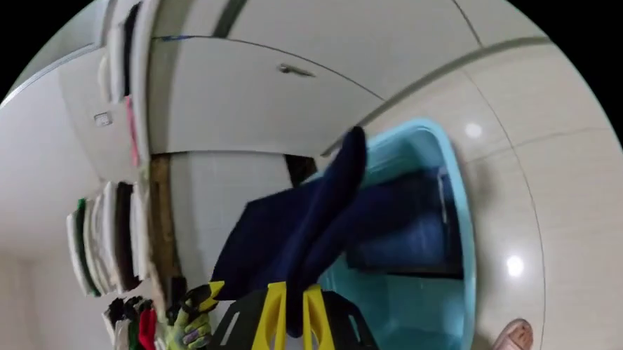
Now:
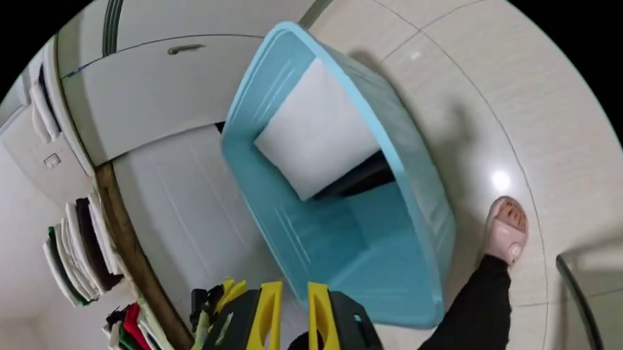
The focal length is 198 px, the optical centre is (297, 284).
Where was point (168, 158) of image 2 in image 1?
[230, 177]
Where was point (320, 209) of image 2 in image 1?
[362, 282]
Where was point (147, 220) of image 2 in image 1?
[193, 237]
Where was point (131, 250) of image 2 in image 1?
[168, 265]
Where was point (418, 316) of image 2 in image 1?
out of view
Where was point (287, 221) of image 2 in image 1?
[333, 288]
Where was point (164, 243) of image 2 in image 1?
[205, 267]
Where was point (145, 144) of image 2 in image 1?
[210, 151]
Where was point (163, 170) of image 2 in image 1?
[223, 187]
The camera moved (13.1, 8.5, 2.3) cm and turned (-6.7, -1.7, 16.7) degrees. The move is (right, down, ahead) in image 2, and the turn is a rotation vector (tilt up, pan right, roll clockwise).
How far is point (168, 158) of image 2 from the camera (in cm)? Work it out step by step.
Match in image 1: (230, 177)
Lens distortion: too large to triangulate
Depth by eye ~ 48.6 cm
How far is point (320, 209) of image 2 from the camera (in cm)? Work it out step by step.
Match in image 1: (362, 282)
Lens distortion: small
Without the rotation = (362, 282) rotated by (6.7, 1.7, -16.7) degrees = (363, 239)
Disparity in x = 363 - 320 = 43 px
Pixels from centre = 363 - 297 = 66 px
Depth = (focal length * move right - pixels from centre * move ahead) / disparity = (198 * 13.1 - 66 * 2.3) / 43 = (2593.8 - 151.8) / 43 = 2442 / 43 = 56.8 cm
